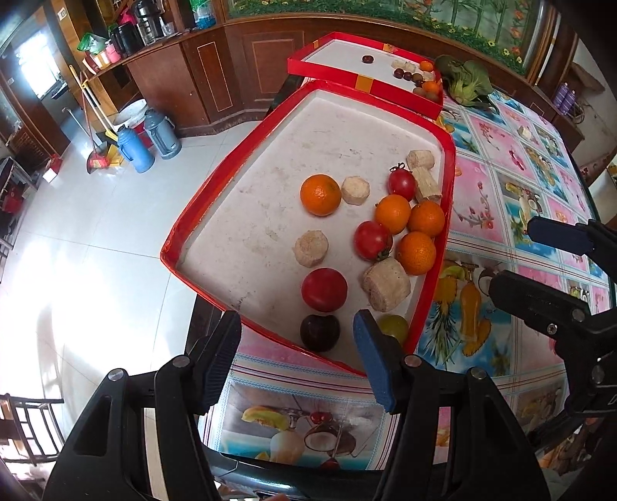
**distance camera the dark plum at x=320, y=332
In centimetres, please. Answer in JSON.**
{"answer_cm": 15.4}

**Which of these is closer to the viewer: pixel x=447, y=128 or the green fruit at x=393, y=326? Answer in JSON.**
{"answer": "green fruit at x=393, y=326"}

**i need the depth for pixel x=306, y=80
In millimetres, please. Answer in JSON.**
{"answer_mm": 313}

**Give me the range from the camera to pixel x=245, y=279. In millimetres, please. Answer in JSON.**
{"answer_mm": 187}

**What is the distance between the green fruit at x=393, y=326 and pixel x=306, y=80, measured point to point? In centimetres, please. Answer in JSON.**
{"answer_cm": 37.3}

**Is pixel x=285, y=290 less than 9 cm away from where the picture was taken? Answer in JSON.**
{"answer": false}

